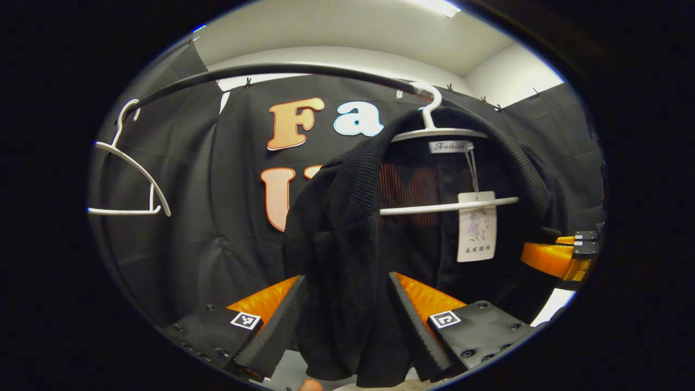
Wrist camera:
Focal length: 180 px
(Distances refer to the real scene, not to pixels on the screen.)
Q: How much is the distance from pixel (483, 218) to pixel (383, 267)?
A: Pixel (483, 218) and pixel (383, 267) sit about 13.1 centimeters from each other.
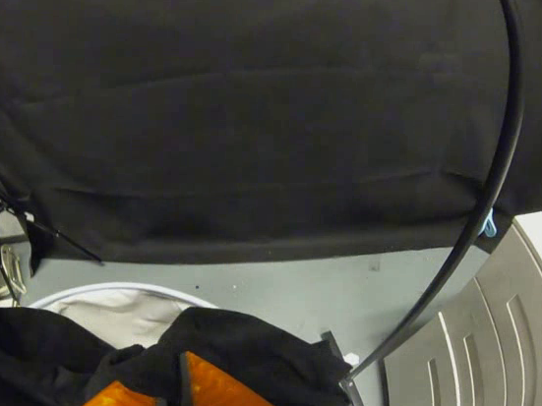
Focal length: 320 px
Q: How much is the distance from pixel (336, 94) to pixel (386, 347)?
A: Pixel (336, 94) and pixel (386, 347) sit about 59.0 centimeters from each other.
